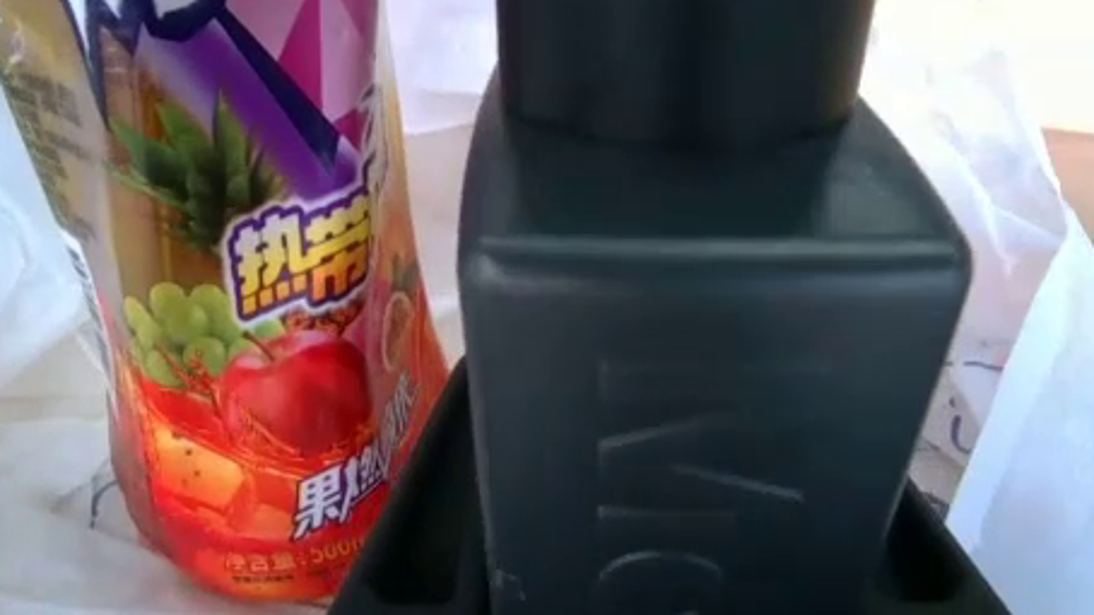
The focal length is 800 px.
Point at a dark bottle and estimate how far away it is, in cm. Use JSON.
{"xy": [714, 252], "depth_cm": 5.4}
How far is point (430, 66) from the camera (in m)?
0.236
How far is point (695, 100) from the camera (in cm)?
5.9
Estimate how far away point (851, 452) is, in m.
0.061
